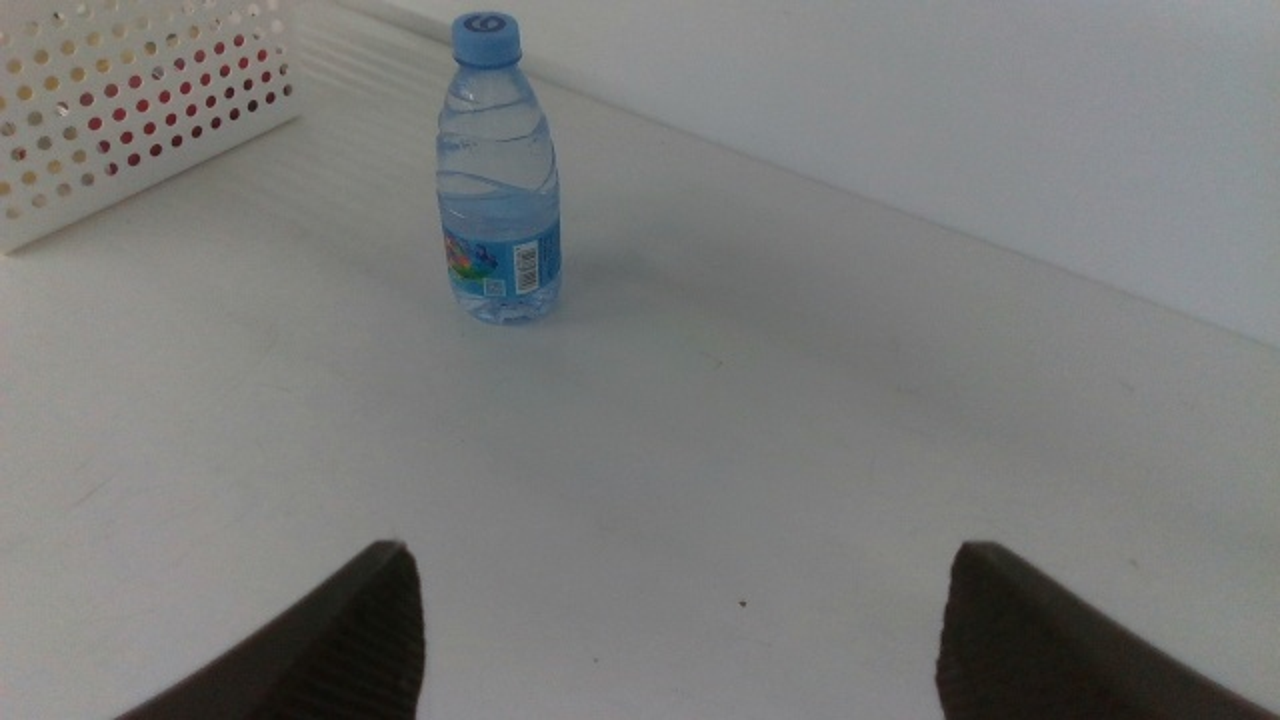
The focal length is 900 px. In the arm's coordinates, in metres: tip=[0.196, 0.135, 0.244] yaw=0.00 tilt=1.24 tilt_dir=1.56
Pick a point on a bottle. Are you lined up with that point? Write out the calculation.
Bottle: at (495, 151)
Spot straight below the gripper: below the picture
Gap right in the picture ≈ -0.075 m
Gap up in the picture ≈ 0.339 m
Picture right, in the arm's axes = (cos(yaw), sin(yaw)) = (cos(0.00), sin(0.00)) = (1.000, 0.000)
Picture up, in the arm's axes = (-sin(yaw), cos(yaw)) = (0.000, 1.000)
Move = gap right · picture right + gap up · picture up = -0.075 · (1.000, 0.000) + 0.339 · (0.000, 1.000) = (-0.075, 0.339) m
New position = tip + move = (0.196, 0.135) + (-0.075, 0.339) = (0.121, 0.474) m
Distance to move = √((-0.075)² + 0.339²) = 0.347 m
Lined up (within 0.02 m)? 0.347 ≥ 0.02, so no
